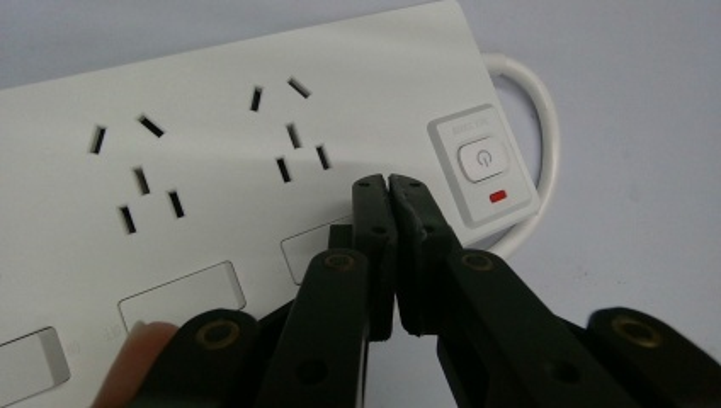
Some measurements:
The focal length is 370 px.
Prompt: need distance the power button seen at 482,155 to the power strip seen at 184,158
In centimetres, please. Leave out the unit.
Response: 9.3

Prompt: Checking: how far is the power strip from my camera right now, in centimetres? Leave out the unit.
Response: 10.4

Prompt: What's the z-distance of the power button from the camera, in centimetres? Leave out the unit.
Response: 12.5

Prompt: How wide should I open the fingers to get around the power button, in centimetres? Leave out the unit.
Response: 1.2

